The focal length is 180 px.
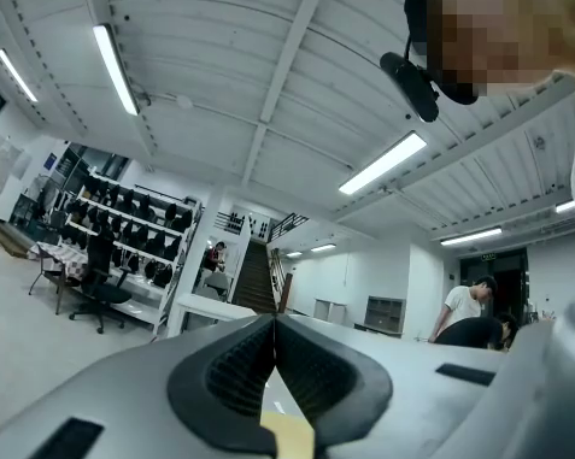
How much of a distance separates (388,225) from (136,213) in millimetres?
4767

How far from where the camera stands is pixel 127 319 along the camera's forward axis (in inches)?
72.75

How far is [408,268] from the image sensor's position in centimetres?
316.9

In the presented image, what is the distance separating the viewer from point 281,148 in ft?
8.037

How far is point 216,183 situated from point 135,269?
198.6 cm

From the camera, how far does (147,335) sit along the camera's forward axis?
5.747ft

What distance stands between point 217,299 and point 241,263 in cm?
206.2

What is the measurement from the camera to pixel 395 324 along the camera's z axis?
2.953 metres

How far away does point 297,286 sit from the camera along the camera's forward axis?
20.920 ft

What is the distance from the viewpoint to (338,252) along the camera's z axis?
508.7cm

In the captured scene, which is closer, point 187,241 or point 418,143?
point 418,143

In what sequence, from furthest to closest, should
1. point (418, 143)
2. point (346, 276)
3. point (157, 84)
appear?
point (346, 276) > point (157, 84) > point (418, 143)

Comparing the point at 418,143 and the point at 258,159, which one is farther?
the point at 258,159

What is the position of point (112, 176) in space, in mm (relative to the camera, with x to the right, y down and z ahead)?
(-6204, -1905, 4731)

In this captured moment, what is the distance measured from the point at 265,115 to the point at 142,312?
10.009 ft

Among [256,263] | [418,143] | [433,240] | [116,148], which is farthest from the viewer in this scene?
[256,263]

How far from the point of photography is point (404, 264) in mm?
3268

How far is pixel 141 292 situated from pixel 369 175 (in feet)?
12.136

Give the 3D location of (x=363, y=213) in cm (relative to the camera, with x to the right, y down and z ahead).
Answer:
(154.8, -31.5, 359.1)

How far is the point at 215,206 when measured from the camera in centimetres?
310.2

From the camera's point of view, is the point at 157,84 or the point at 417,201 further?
the point at 417,201

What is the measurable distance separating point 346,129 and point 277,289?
4.657m

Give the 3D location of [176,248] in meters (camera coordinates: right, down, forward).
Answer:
(-1.545, 0.276, 2.279)
